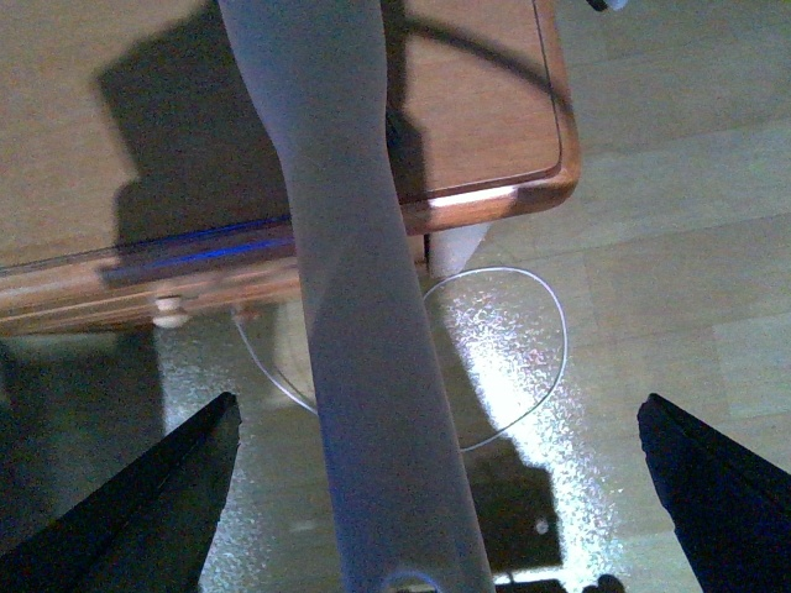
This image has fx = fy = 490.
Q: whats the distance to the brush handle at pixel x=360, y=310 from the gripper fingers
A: 2.7 cm.
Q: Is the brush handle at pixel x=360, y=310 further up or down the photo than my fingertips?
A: Up.
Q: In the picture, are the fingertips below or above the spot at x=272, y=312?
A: Below.
